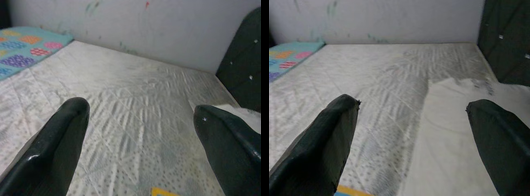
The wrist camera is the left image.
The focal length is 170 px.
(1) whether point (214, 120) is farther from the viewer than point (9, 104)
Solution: No
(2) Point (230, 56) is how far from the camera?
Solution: 118.4 cm
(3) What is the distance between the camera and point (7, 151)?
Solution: 44.9 cm
